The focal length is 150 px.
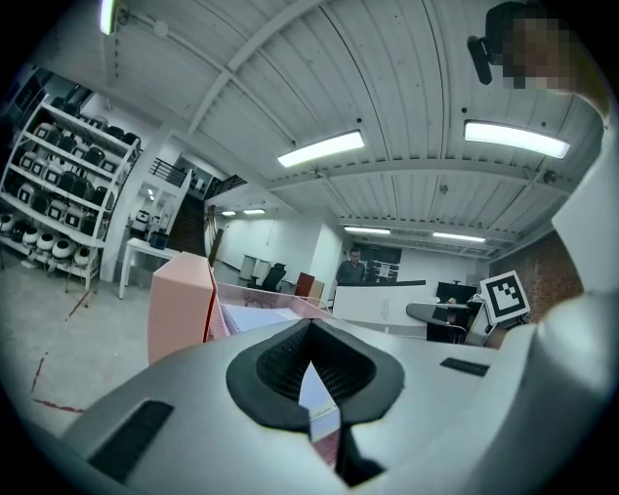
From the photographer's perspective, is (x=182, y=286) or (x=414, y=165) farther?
(x=414, y=165)

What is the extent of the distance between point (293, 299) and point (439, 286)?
5185mm

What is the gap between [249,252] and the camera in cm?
473.3

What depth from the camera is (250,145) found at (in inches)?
86.95

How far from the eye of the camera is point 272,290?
3.21m

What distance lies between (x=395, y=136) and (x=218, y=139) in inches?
114.17

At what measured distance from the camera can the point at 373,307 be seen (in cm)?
26.8

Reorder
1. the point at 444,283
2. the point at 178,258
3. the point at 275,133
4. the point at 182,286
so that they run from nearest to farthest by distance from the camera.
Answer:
the point at 182,286
the point at 178,258
the point at 275,133
the point at 444,283

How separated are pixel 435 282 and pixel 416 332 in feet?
17.14

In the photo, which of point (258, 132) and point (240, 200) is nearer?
point (258, 132)

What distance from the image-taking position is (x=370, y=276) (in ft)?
15.39

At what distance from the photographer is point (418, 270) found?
405.8 cm

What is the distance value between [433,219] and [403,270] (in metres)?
2.06

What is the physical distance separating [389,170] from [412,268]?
12.123 feet

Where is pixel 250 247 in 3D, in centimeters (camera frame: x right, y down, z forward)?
(-199.3, 0.1, 477.3)

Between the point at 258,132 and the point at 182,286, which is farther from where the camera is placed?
the point at 258,132

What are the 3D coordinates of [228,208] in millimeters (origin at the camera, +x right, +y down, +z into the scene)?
(-3102, -1506, 5166)

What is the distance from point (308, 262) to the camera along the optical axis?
3.62m

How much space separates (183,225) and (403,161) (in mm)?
6575

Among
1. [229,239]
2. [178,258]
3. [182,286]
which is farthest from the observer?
[229,239]

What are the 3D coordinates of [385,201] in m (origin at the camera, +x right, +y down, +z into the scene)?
(1.605, -0.975, 2.852)

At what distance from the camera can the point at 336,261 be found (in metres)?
4.50

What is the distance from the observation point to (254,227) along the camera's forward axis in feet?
16.23
